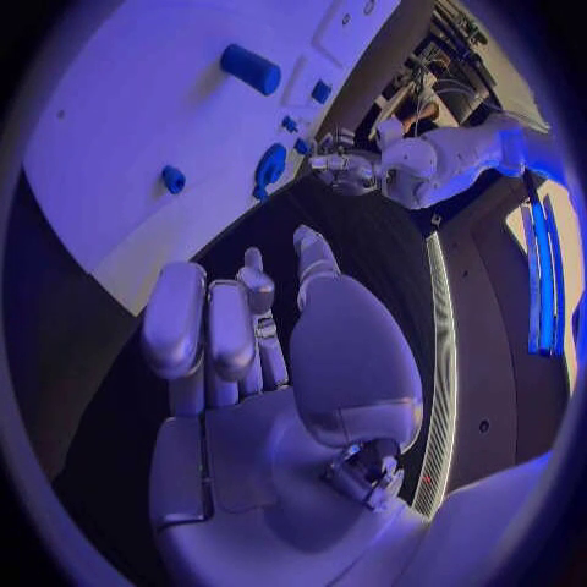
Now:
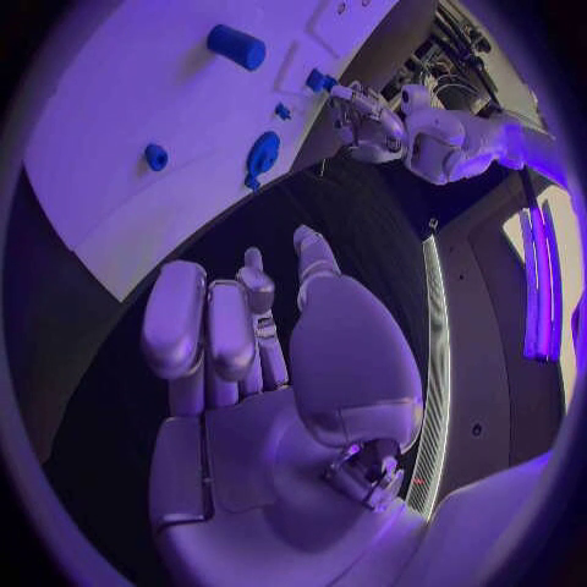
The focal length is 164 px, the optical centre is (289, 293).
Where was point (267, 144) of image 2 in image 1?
[274, 156]
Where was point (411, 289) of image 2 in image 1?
[416, 287]
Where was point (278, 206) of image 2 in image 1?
[282, 210]
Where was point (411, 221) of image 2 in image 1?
[414, 219]
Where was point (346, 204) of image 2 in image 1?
[349, 206]
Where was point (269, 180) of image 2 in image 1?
[276, 189]
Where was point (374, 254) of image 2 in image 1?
[378, 255]
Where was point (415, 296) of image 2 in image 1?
[419, 294]
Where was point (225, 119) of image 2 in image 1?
[236, 136]
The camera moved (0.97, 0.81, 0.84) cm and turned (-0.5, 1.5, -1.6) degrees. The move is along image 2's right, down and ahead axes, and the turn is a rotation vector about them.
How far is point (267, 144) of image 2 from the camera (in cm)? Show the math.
Same point in image 1: (274, 156)
Lens distortion: too large to triangulate
Depth by eye ≈ 19.1 cm
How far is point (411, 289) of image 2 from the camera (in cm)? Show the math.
Same point in image 1: (416, 287)
Lens distortion: too large to triangulate
Depth by eye ≈ 129.6 cm
